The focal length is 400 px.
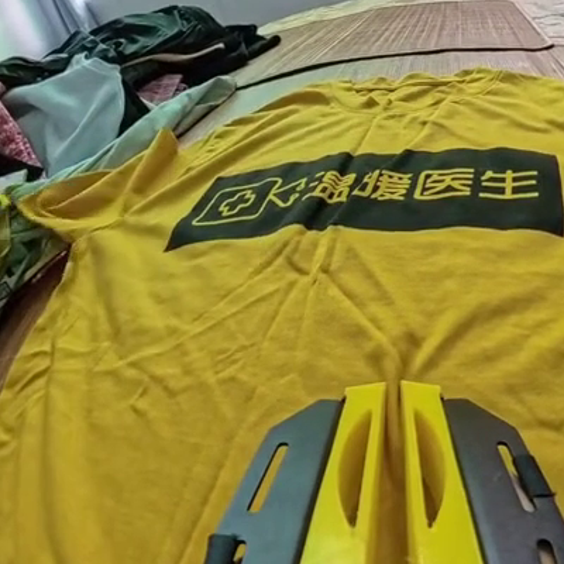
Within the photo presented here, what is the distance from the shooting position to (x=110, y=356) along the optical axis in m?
0.35

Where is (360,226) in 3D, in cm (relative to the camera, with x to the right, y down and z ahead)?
(6.2, -4.7, 33.1)

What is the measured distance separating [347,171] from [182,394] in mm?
269

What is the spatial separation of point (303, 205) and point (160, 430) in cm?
23.3

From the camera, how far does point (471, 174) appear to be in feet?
1.10

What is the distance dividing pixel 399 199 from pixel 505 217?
0.308ft

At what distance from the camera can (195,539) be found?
191mm

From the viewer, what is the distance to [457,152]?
1.211 feet

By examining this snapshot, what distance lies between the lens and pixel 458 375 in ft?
0.65

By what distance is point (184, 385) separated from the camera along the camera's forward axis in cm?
28.0

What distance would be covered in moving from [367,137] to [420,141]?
68 mm

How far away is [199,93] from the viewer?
0.80m

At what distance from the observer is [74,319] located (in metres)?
0.43

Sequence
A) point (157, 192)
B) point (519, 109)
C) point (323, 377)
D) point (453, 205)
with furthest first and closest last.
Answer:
point (157, 192) > point (519, 109) > point (453, 205) > point (323, 377)

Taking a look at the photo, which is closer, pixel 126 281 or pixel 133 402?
pixel 133 402

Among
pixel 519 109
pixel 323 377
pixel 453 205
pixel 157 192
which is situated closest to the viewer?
pixel 323 377

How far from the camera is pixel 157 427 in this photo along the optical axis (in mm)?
263

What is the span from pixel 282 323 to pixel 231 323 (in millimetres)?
45

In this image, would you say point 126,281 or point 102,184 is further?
point 102,184

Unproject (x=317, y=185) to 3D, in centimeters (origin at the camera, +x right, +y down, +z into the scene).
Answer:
(3.2, -9.6, 40.1)

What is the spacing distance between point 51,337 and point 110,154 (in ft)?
1.16

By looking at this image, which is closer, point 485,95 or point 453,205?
point 453,205

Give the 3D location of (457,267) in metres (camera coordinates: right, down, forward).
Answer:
(0.118, -0.015, 0.258)
